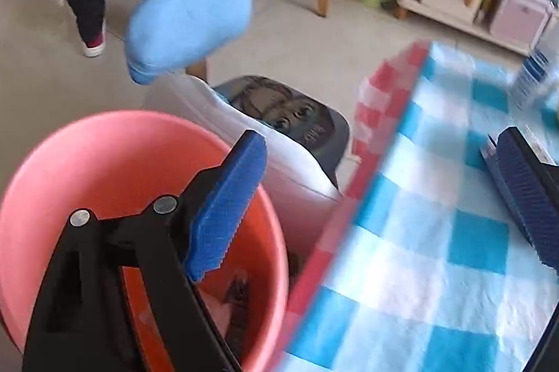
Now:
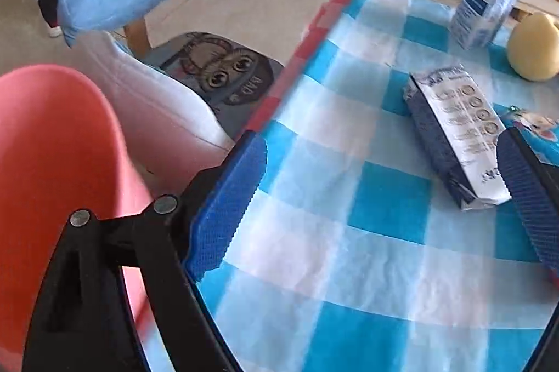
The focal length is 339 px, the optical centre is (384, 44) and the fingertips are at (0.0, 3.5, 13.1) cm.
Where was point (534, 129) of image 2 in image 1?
out of view
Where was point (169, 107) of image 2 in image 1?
[281, 161]
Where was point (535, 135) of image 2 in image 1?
out of view
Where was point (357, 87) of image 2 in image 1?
[442, 145]
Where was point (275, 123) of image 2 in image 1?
[380, 177]
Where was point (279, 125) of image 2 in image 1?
[384, 178]
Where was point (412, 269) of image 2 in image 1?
[499, 295]
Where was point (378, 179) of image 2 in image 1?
[468, 223]
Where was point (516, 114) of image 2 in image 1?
out of view
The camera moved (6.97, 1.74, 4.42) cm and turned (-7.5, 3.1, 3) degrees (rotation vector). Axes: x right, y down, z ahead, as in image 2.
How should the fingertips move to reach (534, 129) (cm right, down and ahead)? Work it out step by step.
Same point in image 1: out of view, so can't triangulate
Depth by eye ≈ 27.1 cm
Right of the camera ≈ 13.2 cm
Down from the camera ≈ 7.5 cm
Offset = (right, down, depth) - fingertips = (13.2, 7.5, 27.1) - (0.0, 3.5, 13.1) = (13.2, 4.0, 14.0) cm
Between the fingers? no
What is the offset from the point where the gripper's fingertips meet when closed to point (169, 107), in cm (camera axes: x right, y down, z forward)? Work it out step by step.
Same point in image 1: (281, 161)
Lens distortion: too large to triangulate
Depth by eye ≈ 22.0 cm
Right of the camera ≈ -16.6 cm
Down from the camera ≈ 4.8 cm
Offset = (right, down, depth) - fingertips = (-16.6, 4.8, 22.0) - (0.0, 3.5, 13.1) = (-16.6, 1.3, 8.9) cm
Between the fingers? no
